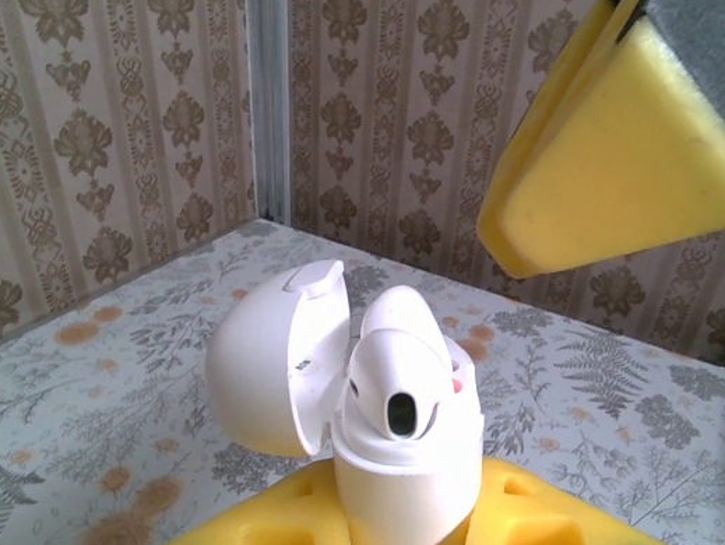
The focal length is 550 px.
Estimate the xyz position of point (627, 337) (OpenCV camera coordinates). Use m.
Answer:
(0.346, 0.085, 0.685)

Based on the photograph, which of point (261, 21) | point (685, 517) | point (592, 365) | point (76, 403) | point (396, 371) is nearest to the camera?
point (396, 371)

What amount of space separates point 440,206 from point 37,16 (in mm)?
494

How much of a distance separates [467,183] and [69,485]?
0.553 m

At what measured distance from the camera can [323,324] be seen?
0.077 metres

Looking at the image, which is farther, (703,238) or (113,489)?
(703,238)

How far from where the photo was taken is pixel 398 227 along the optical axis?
811 mm

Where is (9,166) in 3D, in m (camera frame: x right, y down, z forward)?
(-0.347, -0.103, 0.558)

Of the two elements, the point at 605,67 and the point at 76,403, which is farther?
the point at 76,403

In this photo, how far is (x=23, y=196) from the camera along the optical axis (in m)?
0.576

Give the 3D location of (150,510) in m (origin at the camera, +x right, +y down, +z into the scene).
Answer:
(-0.154, 0.174, 0.397)

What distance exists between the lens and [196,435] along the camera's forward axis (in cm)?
46.3

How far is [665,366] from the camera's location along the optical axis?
1.882ft

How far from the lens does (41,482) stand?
0.415 metres

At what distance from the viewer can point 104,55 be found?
2.000 ft

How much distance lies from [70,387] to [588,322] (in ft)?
1.984

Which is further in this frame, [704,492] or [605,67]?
[704,492]

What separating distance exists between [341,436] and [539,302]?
0.711 m

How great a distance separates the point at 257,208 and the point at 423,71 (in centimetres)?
35.5

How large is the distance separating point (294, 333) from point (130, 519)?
39.7 cm

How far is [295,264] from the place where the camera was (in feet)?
2.369

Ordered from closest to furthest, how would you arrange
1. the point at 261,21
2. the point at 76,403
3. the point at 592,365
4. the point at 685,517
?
the point at 685,517 → the point at 76,403 → the point at 592,365 → the point at 261,21

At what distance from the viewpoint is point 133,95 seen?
0.653 m
